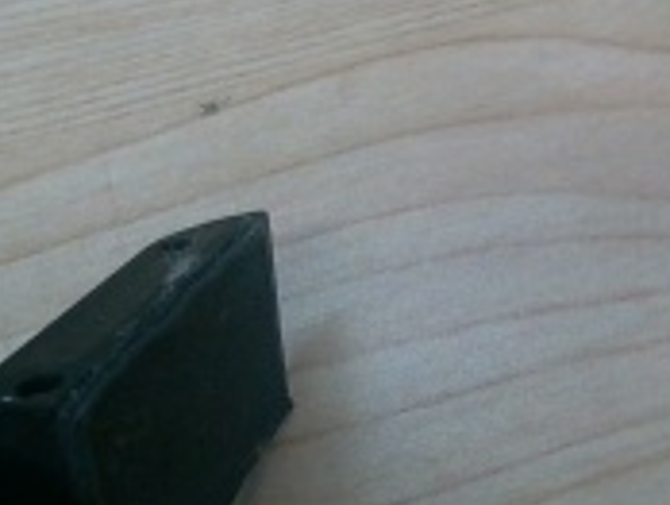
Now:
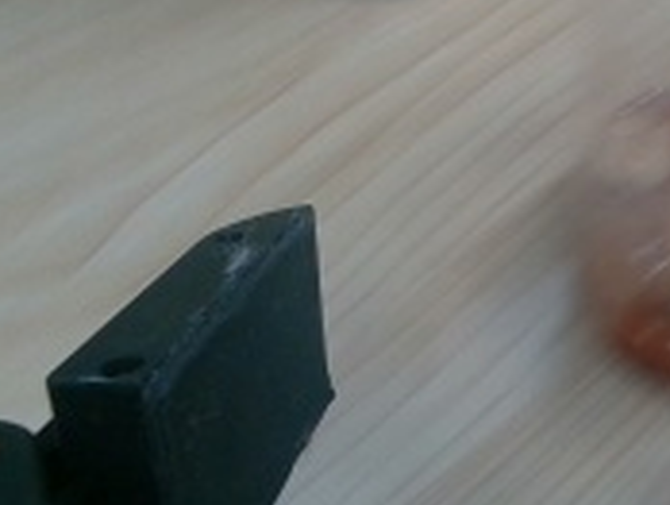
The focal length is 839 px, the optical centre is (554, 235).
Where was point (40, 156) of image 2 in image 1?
out of view
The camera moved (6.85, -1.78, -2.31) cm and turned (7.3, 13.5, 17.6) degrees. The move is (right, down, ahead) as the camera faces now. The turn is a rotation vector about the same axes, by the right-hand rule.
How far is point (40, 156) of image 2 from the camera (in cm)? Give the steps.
Same point in image 1: out of view, so can't triangulate
Depth ≈ 16.3 cm
